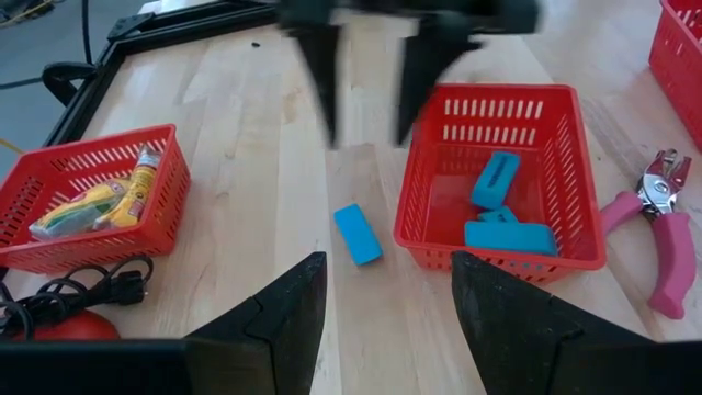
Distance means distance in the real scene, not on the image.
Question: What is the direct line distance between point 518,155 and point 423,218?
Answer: roughly 3.8 inches

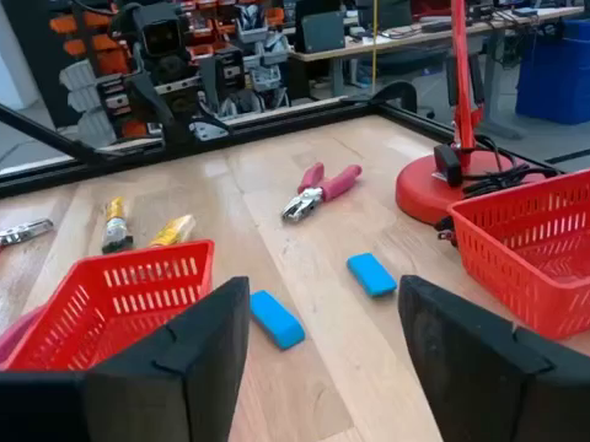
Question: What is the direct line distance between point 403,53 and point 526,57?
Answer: roughly 35.4 inches

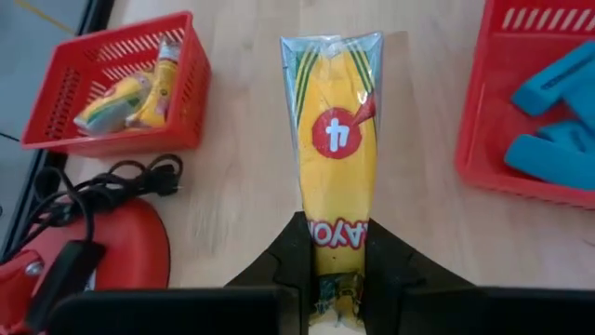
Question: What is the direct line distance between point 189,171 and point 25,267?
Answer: roughly 4.9 inches

